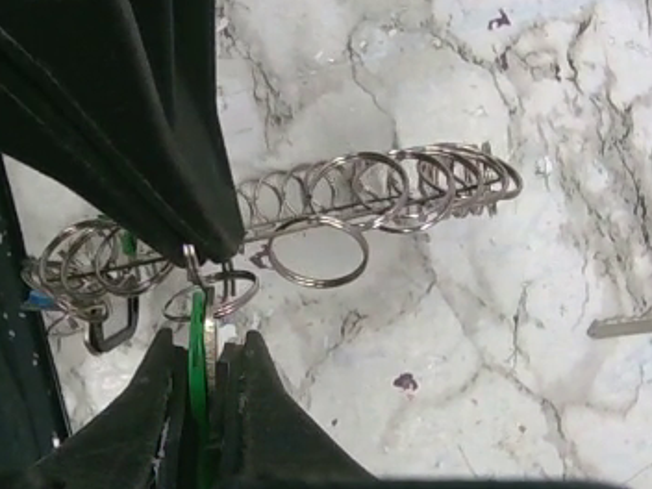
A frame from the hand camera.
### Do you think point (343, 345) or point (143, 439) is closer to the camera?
point (143, 439)

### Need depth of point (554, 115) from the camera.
30.7 centimetres

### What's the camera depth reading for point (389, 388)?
30.5 centimetres

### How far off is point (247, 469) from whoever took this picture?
7.7 centimetres

